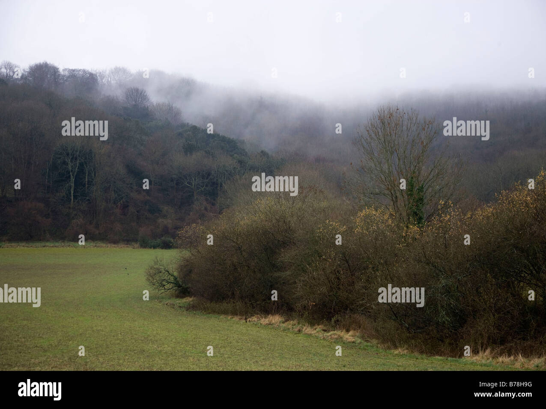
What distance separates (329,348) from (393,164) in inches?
659

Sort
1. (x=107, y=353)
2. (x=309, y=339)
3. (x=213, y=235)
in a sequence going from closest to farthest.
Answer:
(x=107, y=353) → (x=309, y=339) → (x=213, y=235)

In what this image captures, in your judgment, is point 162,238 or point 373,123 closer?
point 373,123

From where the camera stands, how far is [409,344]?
16428 mm

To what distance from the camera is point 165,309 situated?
1056 inches

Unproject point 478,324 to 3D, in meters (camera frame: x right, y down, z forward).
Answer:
(7.41, 4.33, 15.17)

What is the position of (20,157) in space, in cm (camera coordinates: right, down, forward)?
(-4451, -826, 7433)

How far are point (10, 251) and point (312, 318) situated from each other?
5131 cm

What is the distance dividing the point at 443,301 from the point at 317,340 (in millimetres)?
5739

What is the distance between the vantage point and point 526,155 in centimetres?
6279

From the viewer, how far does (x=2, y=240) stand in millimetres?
63847

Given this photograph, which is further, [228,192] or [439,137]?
[228,192]

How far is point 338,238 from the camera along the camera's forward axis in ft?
70.9

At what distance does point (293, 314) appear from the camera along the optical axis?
75.6 feet

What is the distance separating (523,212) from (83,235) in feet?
233

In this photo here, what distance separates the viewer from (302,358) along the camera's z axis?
14.3 metres

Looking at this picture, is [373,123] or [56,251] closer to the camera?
[373,123]

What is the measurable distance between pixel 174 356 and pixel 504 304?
37.8ft

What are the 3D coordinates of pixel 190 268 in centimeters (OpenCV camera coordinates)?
(-608, 468, 3101)

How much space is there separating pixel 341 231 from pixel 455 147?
46.2 m

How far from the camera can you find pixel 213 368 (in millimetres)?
12000

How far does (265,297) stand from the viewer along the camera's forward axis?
25.7 metres

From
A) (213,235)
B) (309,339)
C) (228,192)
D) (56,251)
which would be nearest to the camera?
(309,339)
